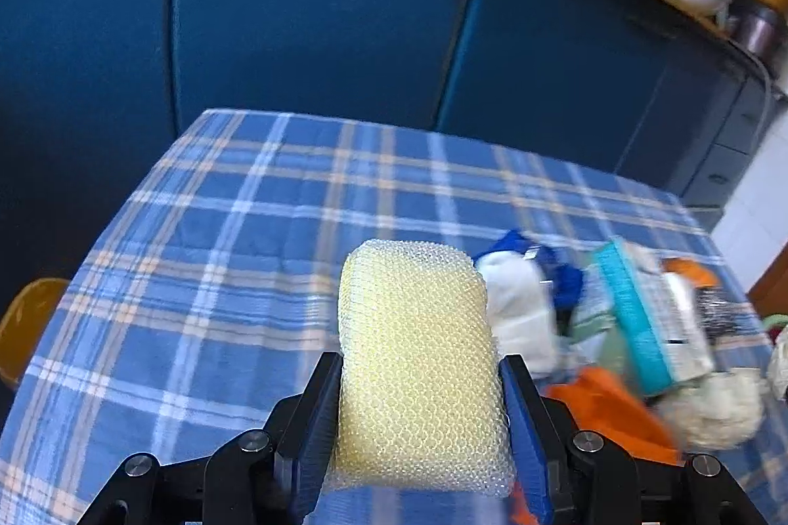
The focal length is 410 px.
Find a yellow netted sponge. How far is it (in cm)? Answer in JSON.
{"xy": [419, 361], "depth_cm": 10.7}
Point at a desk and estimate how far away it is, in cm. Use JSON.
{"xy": [186, 309], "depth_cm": 19.9}
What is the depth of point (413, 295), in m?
0.119
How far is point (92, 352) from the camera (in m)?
0.161
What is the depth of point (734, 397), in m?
0.165
